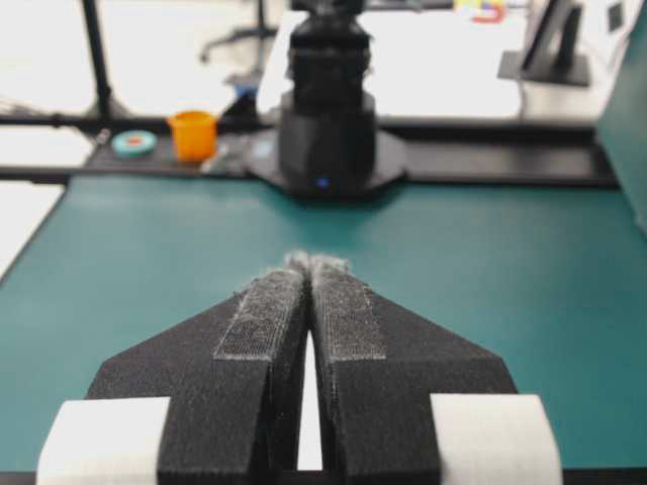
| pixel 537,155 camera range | 86.5 centimeters |
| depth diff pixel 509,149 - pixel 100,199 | 12.5 centimeters |
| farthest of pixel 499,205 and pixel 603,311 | Pixel 499,205 |
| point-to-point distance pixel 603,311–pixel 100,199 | 54.5 centimeters |
